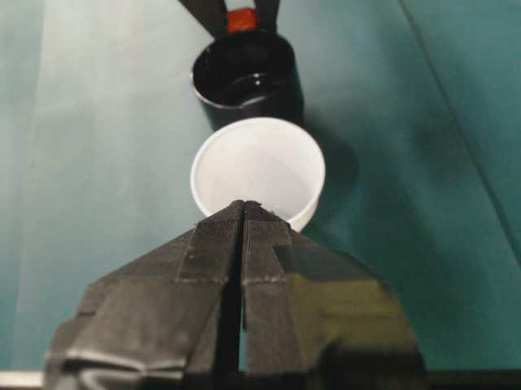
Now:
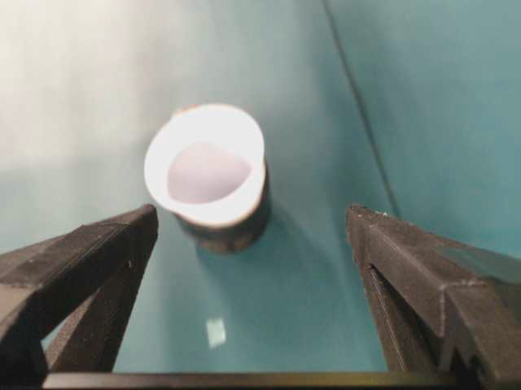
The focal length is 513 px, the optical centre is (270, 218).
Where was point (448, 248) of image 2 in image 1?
on the gripper
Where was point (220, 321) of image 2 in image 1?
hidden
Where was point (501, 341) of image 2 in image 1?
on the gripper
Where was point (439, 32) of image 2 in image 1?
out of view
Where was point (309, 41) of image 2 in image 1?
out of view
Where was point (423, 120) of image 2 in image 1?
[482, 39]
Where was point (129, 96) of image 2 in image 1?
[187, 41]
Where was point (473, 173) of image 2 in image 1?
out of view
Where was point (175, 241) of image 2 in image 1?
hidden
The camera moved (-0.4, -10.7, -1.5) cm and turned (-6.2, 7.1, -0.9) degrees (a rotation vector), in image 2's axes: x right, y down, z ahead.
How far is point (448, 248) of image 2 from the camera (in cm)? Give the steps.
Same point in image 1: it moves with the camera, so can't triangulate
Depth by eye ~ 8.3 cm
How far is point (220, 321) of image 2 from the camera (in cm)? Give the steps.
Same point in image 1: hidden, so can't triangulate
Depth by eye ~ 36.7 cm
